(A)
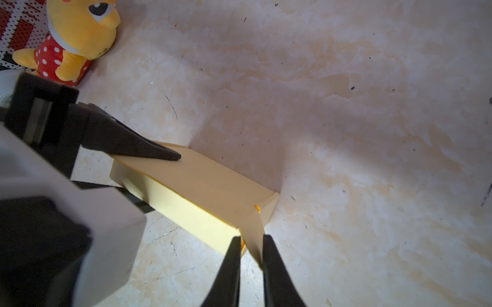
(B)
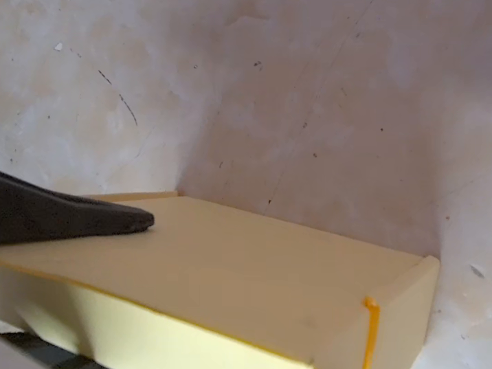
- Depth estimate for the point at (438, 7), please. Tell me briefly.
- It's roughly 0.201 metres from the lens.
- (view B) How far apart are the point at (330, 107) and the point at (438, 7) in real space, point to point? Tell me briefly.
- I'd say 0.068 metres.
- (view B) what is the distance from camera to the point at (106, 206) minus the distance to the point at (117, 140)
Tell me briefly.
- Estimated -0.134 metres.
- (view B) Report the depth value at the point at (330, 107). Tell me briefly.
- Estimated at 0.230 metres.
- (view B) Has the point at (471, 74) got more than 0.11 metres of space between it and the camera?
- Yes.
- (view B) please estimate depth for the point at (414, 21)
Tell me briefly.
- 0.207 metres, roughly.
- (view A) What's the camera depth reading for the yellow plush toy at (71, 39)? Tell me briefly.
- I'd estimate 0.278 metres.
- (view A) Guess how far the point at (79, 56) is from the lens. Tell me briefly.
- I'd estimate 0.312 metres.
